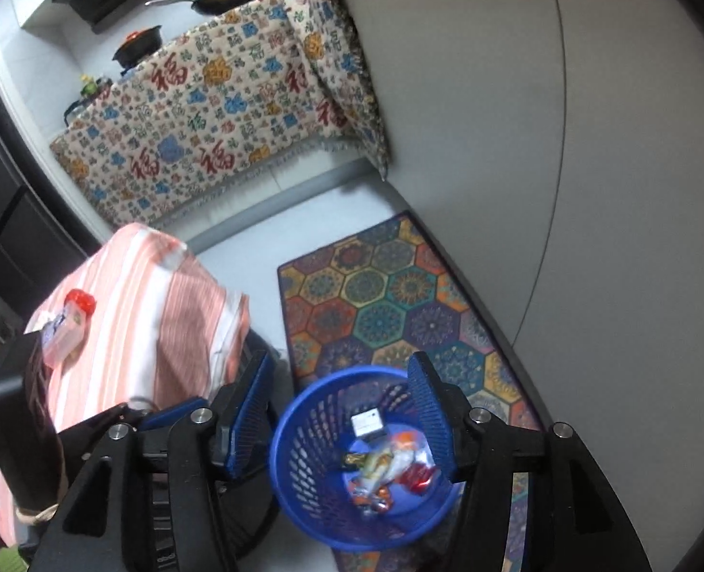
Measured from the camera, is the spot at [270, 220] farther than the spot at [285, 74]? Yes.
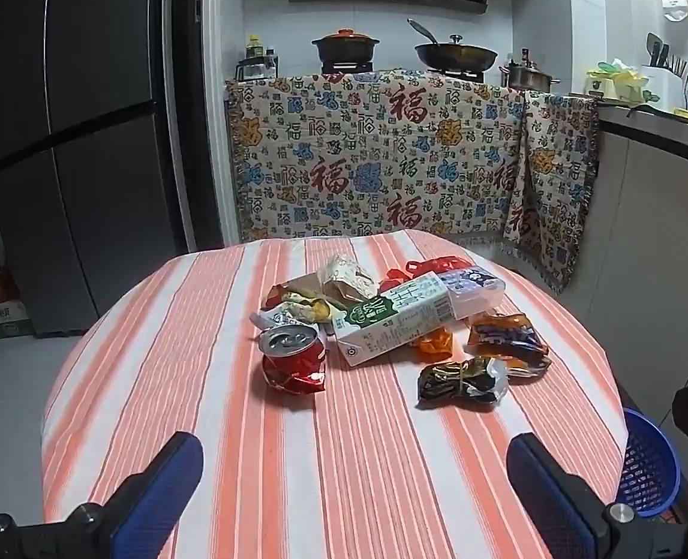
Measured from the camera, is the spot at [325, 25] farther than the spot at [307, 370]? Yes.
